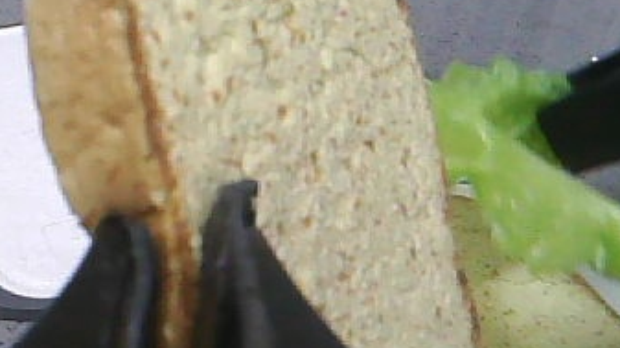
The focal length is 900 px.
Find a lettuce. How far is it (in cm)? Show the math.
Position in the image: (552, 223)
Opposite edges: (461, 62), (613, 275)
Size in pixels = sqrt((613 - 461)**2 + (275 - 62)**2) = 262 px
Actual size ~ 9.7 cm
Depth = focal length * actual size / size in pixels = 900 * 9.7 / 262 = 33.3 cm
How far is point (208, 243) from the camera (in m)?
0.112
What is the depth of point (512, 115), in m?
0.351
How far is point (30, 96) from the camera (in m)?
0.519
